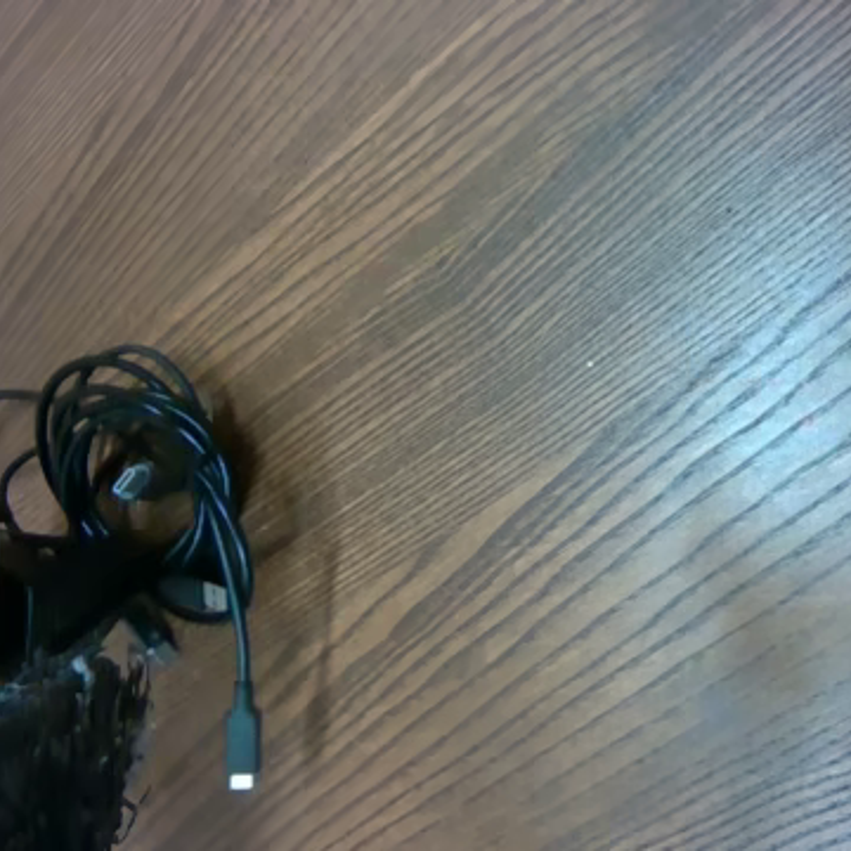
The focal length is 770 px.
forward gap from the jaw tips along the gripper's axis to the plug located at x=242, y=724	15 cm.
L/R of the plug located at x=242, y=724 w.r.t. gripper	Left.
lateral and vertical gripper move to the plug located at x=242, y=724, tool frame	Left: 11 cm, then down: 16 cm.
